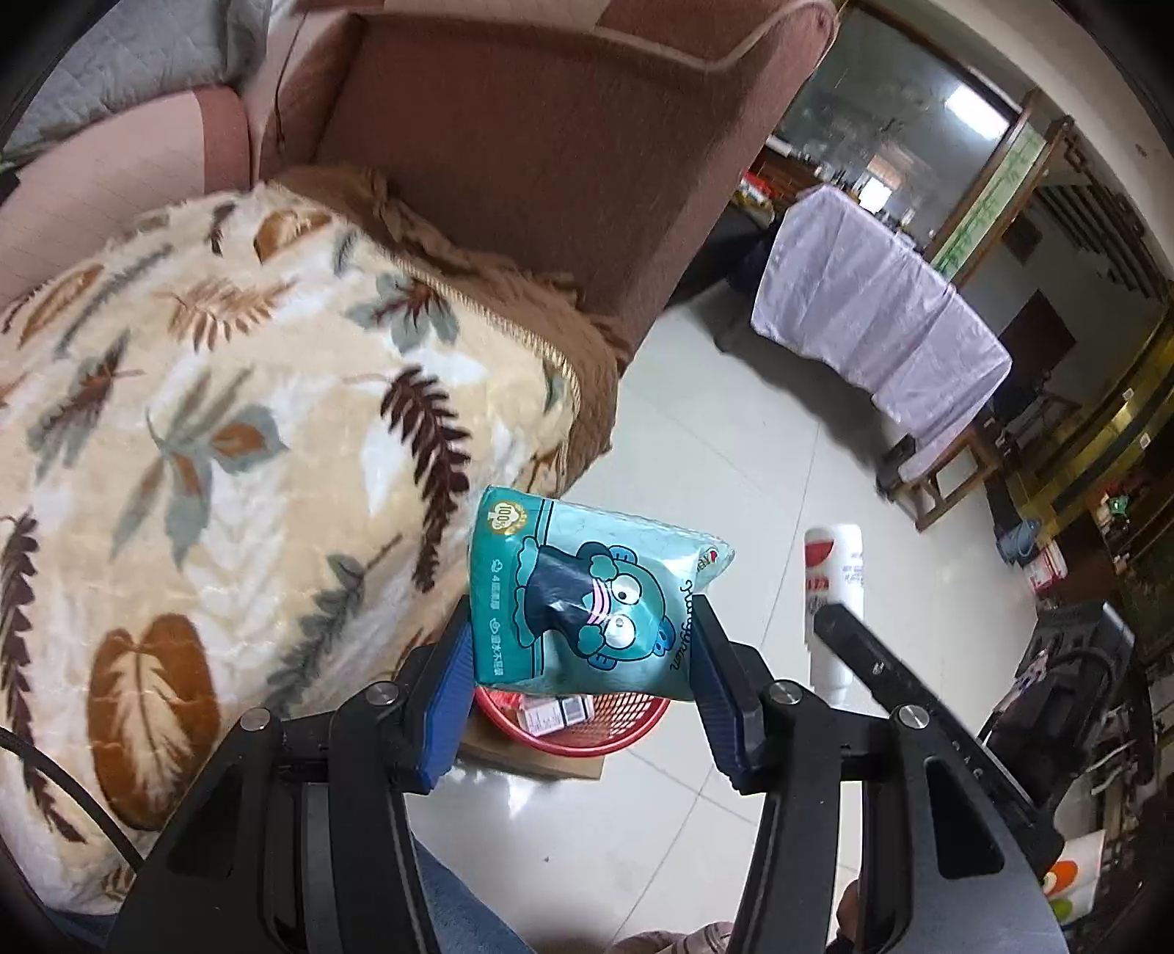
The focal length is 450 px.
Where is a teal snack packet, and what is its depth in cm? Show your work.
Location: (587, 595)
Edges: (473, 583), (691, 628)
Apparent size = sqrt((691 - 473)^2 + (628 - 583)^2) = 223 px
True size ≈ 5.4 cm
Distance = focal length * true size / apparent size = 450 * 5.4 / 223 = 10.9 cm
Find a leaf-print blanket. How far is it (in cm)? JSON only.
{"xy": [219, 439], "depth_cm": 24.6}
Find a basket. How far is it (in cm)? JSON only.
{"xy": [579, 722], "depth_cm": 44.3}
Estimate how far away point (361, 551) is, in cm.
27.0
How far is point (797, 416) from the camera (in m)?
1.555
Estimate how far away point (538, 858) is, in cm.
48.0
